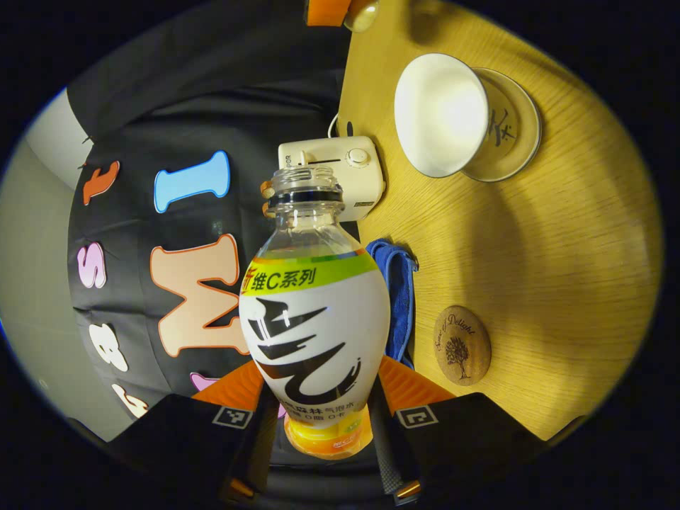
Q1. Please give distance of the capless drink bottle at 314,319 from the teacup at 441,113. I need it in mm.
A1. 180 mm

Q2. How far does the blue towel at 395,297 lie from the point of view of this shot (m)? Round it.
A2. 0.30 m

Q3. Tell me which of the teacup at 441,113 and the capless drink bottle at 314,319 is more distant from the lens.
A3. the teacup

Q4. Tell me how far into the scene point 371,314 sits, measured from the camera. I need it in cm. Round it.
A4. 8 cm

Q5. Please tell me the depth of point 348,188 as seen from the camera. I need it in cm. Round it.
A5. 31 cm

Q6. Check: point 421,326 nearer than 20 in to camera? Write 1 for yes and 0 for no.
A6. 1

